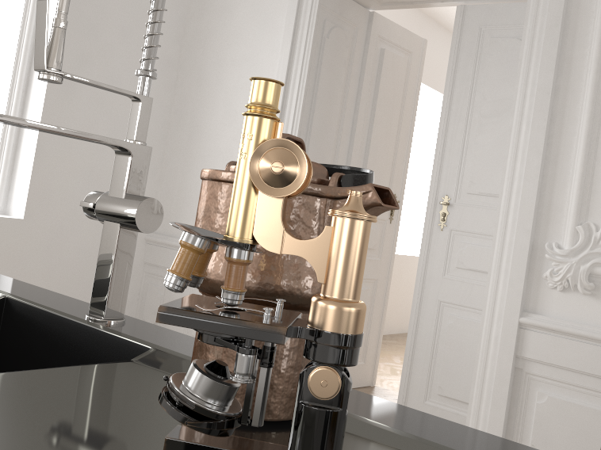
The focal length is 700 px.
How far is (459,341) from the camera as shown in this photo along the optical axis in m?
3.80

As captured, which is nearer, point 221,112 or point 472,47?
point 472,47

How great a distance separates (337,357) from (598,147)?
276cm

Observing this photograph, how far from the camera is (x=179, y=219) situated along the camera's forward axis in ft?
14.3

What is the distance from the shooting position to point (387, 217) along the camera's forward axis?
185 inches

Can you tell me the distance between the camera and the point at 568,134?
299cm

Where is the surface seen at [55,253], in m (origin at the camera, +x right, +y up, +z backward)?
(-1.37, -0.16, -3.97)

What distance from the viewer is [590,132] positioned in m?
2.91

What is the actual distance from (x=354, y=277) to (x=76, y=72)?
3762mm

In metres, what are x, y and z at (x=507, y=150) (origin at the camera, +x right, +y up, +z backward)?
(0.94, 0.34, -3.14)

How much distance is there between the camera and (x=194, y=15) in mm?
4436

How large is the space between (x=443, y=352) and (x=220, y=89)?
2.02m

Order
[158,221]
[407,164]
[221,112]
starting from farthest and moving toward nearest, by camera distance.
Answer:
1. [407,164]
2. [221,112]
3. [158,221]

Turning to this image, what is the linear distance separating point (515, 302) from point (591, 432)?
0.58 m

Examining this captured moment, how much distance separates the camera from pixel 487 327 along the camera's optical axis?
3.14 m

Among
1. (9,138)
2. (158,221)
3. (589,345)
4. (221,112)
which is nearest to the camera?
(158,221)

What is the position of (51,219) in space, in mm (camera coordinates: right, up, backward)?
(-1382, 35, -3919)

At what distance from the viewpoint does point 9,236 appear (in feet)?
12.3

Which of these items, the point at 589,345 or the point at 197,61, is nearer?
the point at 589,345

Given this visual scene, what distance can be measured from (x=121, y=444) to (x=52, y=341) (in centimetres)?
50

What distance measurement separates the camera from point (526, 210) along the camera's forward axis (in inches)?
119

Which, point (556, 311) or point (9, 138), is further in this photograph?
point (9, 138)

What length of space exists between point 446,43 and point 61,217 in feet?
16.0
